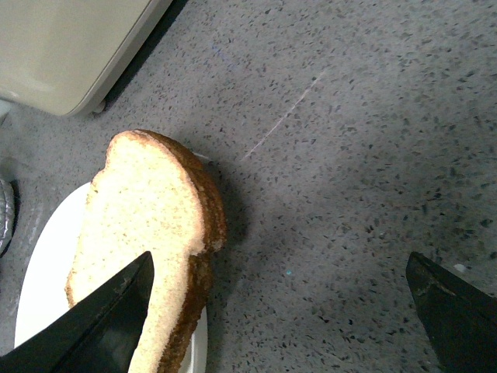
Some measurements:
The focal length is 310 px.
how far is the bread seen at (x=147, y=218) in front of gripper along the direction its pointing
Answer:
0.047 m
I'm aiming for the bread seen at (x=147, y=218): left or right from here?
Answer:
Left
